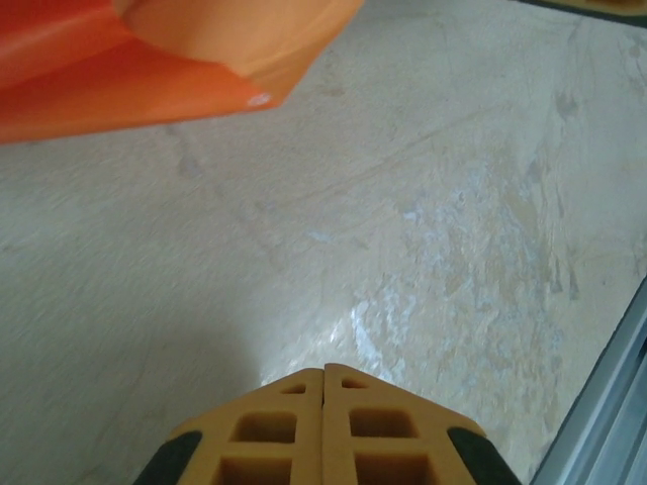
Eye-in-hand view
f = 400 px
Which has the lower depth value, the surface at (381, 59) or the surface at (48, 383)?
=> surface at (48, 383)
